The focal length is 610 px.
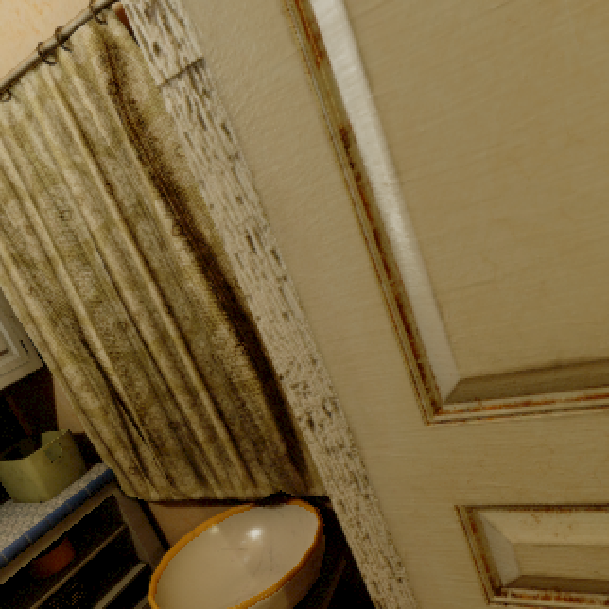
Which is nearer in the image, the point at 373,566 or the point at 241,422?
the point at 373,566

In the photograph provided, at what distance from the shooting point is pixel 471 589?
3.29ft

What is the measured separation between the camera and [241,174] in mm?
979

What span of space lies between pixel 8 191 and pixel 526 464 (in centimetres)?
216

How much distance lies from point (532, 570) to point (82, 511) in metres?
2.25

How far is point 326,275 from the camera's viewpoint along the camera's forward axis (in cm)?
93

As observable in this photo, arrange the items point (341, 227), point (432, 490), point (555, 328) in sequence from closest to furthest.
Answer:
point (555, 328) → point (341, 227) → point (432, 490)

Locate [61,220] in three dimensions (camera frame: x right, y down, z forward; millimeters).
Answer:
(-899, -293, 2308)

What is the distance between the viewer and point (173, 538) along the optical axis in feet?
9.64

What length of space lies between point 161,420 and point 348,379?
5.45ft

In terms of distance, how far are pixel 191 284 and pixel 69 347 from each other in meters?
0.92

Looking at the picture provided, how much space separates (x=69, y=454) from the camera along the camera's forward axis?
110 inches

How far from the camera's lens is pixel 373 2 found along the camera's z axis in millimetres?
770

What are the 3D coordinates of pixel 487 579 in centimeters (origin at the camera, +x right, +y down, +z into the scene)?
(32, 48, 99)

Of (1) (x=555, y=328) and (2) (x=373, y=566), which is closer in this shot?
(1) (x=555, y=328)

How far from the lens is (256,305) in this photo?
106 centimetres

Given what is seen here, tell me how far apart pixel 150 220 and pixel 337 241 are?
1.38m

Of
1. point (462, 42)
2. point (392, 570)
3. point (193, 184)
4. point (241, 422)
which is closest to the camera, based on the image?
point (462, 42)

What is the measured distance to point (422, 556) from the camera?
1.03 m

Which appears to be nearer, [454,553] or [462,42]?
[462,42]

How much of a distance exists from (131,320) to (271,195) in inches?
60.3

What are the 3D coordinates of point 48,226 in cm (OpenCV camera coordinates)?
(-95, -27, 230)

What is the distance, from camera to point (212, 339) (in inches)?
81.8
